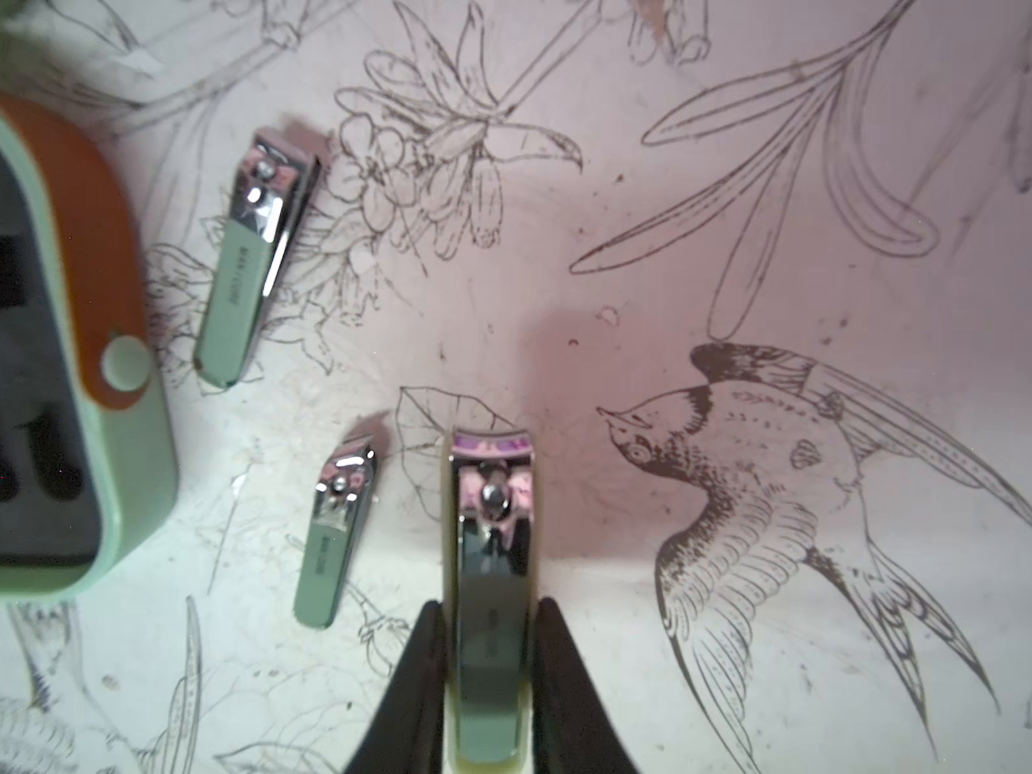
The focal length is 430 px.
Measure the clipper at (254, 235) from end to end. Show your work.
True span: about 5.7 cm
Endpoints: (201, 377), (289, 143)
Span in the image = sqrt((289 - 201)^2 + (377 - 143)^2) = 250 px
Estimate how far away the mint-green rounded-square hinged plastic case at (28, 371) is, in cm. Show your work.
True span: about 10.6 cm
Endpoints: (28, 102), (28, 596)
Span in the image = 596 - 102 = 494 px
Depth = focal length * true span / span in the image = 430 * 10.6 / 494 = 9.2 cm
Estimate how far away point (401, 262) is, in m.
0.102
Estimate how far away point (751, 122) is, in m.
0.094
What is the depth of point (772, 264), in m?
0.101
